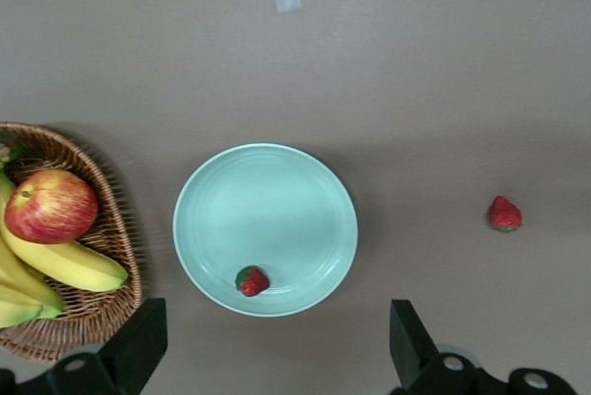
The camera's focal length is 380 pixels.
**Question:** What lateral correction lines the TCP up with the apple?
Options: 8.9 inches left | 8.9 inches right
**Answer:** 8.9 inches left

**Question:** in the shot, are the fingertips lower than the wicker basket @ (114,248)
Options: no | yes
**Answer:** yes

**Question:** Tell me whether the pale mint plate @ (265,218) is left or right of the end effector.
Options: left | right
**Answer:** left

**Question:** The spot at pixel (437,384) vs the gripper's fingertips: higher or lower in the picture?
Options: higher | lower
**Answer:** lower

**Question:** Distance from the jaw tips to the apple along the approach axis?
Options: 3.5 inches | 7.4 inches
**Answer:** 7.4 inches

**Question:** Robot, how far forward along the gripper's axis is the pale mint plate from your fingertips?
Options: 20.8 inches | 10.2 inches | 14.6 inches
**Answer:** 10.2 inches

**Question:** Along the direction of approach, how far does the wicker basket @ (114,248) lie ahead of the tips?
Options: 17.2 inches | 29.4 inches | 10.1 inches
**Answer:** 10.1 inches

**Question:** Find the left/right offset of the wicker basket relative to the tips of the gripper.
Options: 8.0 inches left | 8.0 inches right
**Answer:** 8.0 inches left

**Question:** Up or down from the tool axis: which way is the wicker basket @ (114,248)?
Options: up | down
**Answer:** down

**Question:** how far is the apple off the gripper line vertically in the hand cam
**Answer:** 0.2 inches up

